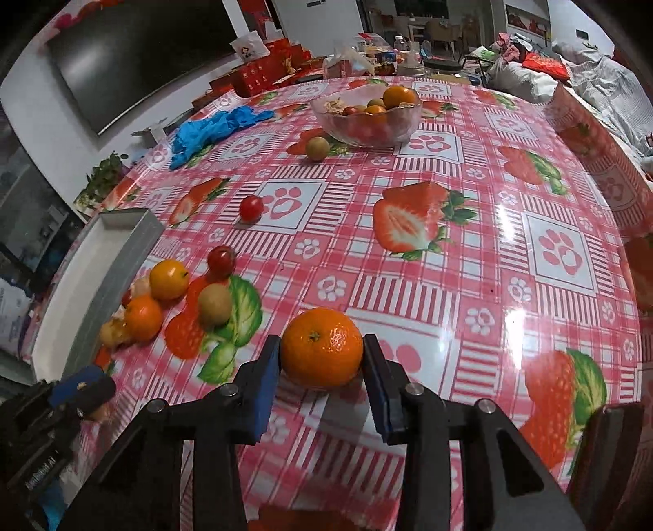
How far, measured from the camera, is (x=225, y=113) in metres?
0.376

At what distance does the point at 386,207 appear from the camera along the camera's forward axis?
18.9 cm

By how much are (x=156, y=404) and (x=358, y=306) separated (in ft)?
0.391

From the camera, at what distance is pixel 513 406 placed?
0.093 meters

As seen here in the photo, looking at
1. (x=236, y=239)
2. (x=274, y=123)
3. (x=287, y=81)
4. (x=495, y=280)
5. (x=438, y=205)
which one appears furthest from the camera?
(x=287, y=81)

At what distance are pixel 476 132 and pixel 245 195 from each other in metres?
0.293

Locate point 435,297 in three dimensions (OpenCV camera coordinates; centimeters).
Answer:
(7.0, 1.1, 14.0)

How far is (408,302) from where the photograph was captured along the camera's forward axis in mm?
143

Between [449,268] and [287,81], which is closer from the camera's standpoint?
[449,268]

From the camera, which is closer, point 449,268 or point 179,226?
point 449,268

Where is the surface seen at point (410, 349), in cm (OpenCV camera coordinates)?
(5.0, 3.8, 12.8)

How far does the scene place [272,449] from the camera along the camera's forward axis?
0.114 metres

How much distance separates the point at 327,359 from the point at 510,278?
13.3 cm

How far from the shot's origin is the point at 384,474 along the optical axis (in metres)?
0.094

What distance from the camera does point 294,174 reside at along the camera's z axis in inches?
9.66

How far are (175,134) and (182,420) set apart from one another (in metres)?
0.571

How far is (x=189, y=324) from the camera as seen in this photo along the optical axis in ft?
0.568

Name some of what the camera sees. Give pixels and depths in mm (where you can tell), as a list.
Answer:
- orange mandarin (321, 347): 98 mm
- glass bowl (367, 117)
- pink strawberry-print cloth (449, 286): 142 mm
